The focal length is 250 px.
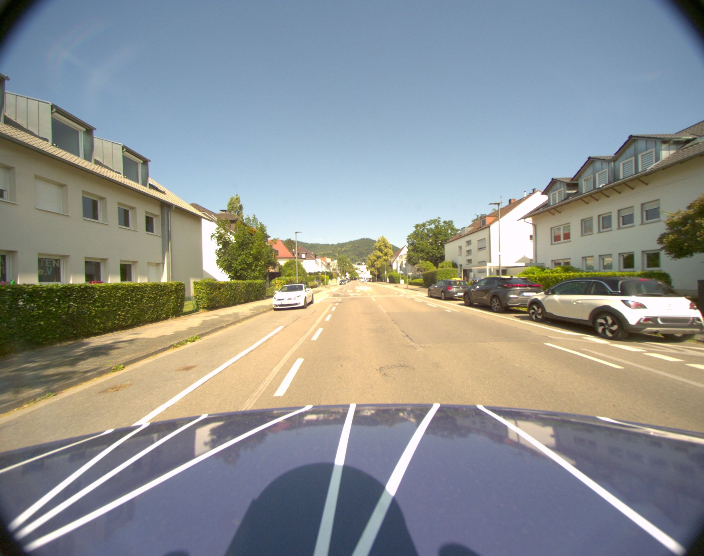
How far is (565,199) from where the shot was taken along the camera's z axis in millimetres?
18091

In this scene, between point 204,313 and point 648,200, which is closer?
point 204,313

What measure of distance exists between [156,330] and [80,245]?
687 cm

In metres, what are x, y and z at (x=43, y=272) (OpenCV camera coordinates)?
(-13.58, -0.36, 10.84)

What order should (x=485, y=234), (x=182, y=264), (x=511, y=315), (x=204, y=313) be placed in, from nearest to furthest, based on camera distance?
(x=511, y=315) < (x=204, y=313) < (x=182, y=264) < (x=485, y=234)

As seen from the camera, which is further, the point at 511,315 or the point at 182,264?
the point at 182,264

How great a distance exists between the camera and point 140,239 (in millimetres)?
14059

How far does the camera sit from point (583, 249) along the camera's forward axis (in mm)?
18040

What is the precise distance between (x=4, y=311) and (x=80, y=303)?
1.44 m

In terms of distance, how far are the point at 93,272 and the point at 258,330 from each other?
12932 mm

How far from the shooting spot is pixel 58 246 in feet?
33.4

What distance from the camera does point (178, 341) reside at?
695 cm

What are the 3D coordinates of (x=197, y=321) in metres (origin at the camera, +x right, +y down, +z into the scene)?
(-6.57, 1.68, 10.38)

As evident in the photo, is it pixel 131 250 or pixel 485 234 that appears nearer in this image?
pixel 131 250

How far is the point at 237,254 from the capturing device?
17724 mm

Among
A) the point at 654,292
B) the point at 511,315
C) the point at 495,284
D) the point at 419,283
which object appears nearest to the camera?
the point at 654,292

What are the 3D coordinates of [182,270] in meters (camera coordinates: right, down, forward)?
(-12.06, -0.74, 17.46)

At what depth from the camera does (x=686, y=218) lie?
1016 centimetres

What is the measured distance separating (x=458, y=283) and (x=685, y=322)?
1080 cm

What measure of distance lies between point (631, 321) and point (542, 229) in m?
20.4

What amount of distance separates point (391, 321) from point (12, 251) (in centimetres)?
1366

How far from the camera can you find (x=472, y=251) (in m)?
34.9

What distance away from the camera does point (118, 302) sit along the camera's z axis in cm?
768
